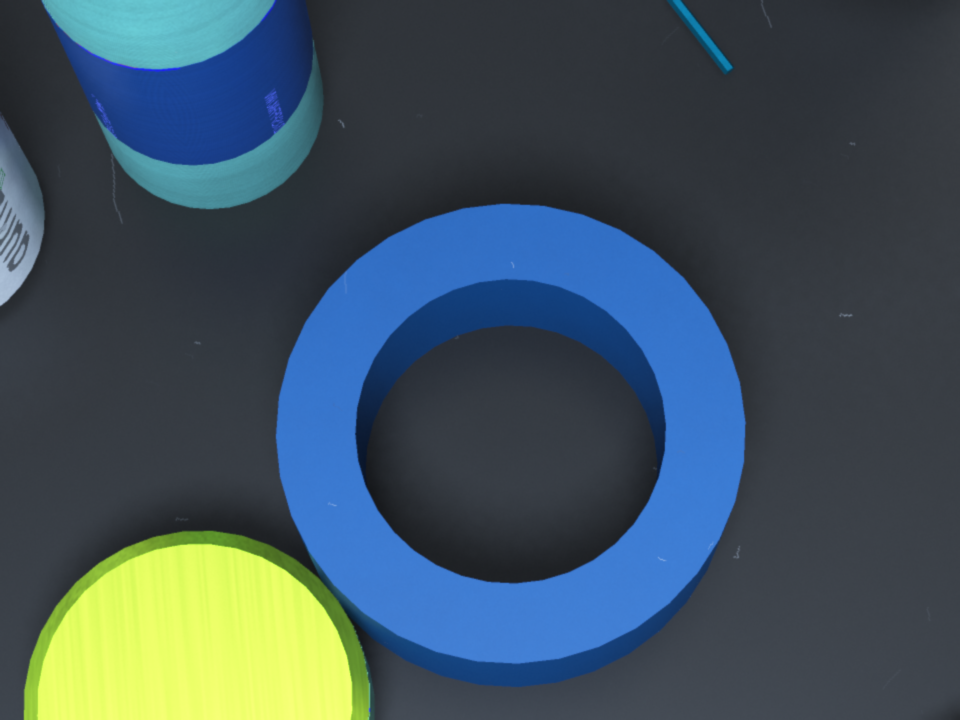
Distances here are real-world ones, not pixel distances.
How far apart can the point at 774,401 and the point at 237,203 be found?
0.497ft

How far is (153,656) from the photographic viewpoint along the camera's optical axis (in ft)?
2.351

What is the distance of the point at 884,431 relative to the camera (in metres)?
0.762

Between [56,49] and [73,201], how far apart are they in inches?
1.70

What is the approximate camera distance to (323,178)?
0.780m

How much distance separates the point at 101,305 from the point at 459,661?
144 millimetres

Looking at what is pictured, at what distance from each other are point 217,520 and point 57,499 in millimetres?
42

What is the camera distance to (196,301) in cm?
77.3

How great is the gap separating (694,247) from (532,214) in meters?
0.065

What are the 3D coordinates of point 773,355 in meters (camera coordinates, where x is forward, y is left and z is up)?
(0.767, -0.077, 0.001)

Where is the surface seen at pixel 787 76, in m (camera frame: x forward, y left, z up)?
(0.785, -0.082, 0.076)

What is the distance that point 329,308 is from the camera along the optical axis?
723 millimetres

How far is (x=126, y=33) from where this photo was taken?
0.644 meters

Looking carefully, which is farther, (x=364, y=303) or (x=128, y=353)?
(x=128, y=353)

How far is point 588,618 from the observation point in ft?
2.310

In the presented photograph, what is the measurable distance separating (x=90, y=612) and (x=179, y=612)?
22 mm

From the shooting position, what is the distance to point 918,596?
75.2 cm

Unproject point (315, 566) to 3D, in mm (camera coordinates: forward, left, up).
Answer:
(738, 41, -52)

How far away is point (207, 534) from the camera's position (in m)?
0.726
